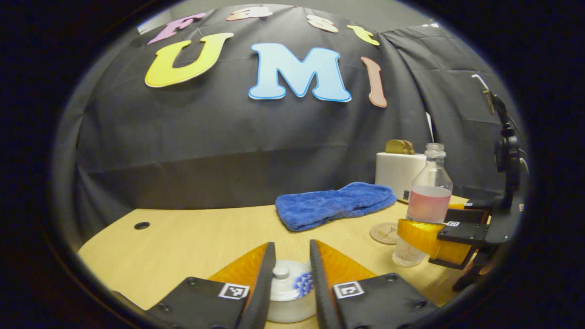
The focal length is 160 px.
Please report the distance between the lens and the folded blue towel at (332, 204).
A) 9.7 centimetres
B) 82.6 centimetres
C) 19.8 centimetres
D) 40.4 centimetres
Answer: D
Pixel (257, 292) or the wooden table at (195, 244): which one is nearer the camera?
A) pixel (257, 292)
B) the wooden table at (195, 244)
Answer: A
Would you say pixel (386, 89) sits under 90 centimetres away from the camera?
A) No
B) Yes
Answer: B
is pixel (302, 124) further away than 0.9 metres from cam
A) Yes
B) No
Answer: B
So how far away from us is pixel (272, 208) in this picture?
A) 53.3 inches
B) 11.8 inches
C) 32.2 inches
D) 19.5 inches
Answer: D
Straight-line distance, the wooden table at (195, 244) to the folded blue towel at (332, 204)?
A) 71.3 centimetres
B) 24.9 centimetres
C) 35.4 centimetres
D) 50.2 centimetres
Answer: C
